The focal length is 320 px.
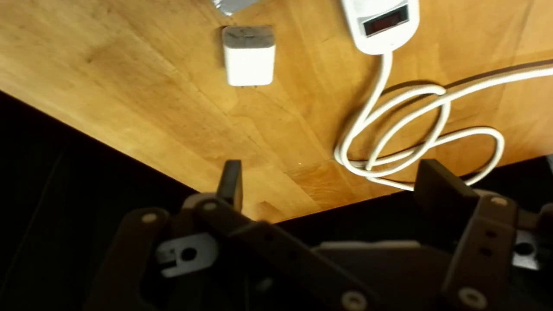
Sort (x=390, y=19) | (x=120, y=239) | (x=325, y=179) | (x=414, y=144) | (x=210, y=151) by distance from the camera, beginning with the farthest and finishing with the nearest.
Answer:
(x=325, y=179), (x=414, y=144), (x=210, y=151), (x=390, y=19), (x=120, y=239)

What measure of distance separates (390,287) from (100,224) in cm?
42.1

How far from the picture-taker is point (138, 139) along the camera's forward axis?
1.247ft

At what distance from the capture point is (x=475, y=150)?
0.519 metres

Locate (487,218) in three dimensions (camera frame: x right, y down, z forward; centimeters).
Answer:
(6.7, 1.9, 10.1)

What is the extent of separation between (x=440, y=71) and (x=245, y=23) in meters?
0.217

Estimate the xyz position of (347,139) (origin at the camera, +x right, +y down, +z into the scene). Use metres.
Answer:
(0.085, -0.022, 0.386)

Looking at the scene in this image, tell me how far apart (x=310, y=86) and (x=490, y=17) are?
0.171 meters

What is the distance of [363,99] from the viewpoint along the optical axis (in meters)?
0.365

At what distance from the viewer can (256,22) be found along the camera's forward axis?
26.0 centimetres

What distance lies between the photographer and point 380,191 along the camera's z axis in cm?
63.3

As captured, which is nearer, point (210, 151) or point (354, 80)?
point (354, 80)

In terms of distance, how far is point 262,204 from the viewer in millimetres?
614

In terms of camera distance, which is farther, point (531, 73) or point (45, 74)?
point (531, 73)

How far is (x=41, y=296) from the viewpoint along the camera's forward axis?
295mm

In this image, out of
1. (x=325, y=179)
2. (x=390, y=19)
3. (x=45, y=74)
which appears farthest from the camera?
(x=325, y=179)

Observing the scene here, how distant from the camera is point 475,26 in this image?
11.51 inches

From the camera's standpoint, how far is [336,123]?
0.400 m

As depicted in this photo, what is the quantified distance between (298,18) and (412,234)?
53.3cm

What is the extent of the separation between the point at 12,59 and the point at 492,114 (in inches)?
21.09

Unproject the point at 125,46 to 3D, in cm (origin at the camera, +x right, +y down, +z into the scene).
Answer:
(-12.6, -9.3, 26.4)

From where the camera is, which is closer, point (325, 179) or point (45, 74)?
point (45, 74)

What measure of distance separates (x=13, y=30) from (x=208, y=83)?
5.97 inches
